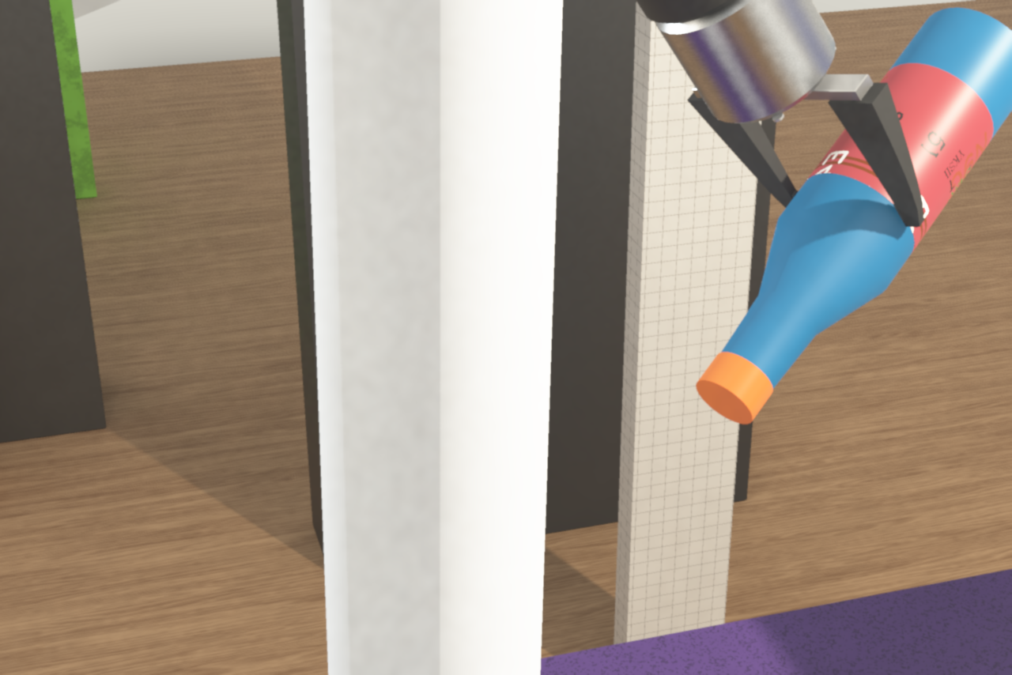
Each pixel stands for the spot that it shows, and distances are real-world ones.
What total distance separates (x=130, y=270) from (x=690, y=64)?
2.890m

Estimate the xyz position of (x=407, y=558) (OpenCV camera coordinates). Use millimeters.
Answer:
(-29, 64, 444)

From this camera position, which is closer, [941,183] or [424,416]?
[424,416]

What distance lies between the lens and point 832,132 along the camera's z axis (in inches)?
167.30

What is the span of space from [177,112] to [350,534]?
414.2 centimetres

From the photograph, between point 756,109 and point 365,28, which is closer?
point 365,28

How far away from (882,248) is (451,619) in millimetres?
328

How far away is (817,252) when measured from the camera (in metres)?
0.689

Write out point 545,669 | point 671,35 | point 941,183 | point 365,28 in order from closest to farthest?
point 365,28 < point 671,35 < point 941,183 < point 545,669

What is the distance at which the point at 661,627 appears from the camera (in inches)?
79.69

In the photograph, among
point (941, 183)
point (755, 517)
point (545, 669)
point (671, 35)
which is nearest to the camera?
point (671, 35)

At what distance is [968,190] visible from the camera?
383.6 cm

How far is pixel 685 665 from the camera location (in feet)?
2.869

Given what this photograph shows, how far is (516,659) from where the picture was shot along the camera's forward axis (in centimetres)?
47.3

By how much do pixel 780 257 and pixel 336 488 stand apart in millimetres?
316

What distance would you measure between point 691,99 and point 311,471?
174.3cm

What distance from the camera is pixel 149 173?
3.962 metres

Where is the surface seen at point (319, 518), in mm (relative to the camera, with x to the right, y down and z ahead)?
(-288, 281, 2359)

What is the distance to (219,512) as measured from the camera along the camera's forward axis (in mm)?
2496

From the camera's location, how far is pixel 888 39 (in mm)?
5128

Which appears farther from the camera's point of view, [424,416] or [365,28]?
[424,416]

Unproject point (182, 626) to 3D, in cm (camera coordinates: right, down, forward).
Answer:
(-47.2, 42.1, 222.1)

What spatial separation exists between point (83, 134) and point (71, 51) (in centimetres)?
20.7
